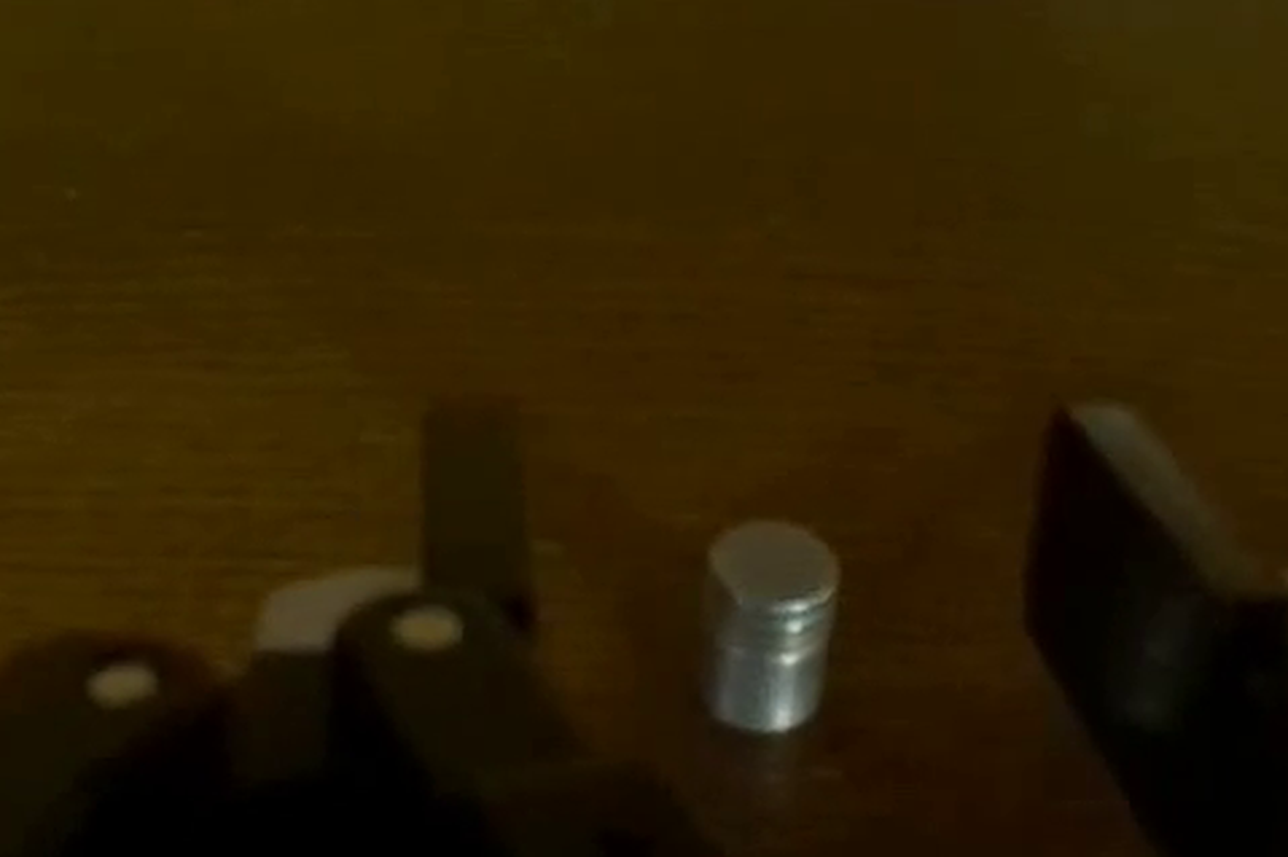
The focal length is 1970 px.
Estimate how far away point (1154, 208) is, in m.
0.264
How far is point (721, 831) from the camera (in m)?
0.177
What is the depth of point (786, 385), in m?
0.231
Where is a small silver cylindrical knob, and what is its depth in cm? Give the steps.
Location: (775, 570)
Edges: (769, 732), (774, 522)
Span in pixels = sqrt((774 - 769)**2 + (732 - 522)**2) = 210 px
True span ~ 2.0 cm
Distance from the camera = focal length * true span / span in pixels = 1970 * 2.0 / 210 = 18.8 cm
